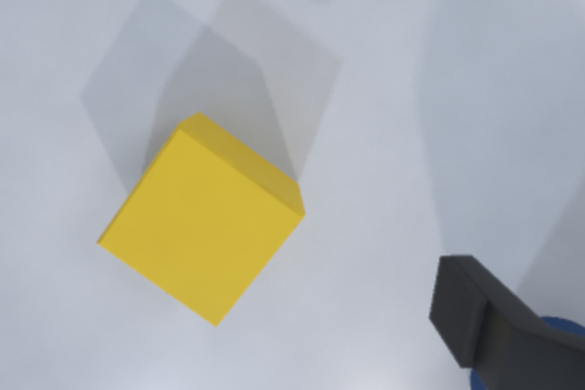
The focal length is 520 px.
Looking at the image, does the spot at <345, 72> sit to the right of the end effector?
yes

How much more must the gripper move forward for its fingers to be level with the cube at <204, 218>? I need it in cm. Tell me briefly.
Approximately 4.2 cm.

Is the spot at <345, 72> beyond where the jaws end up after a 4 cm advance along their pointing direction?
yes

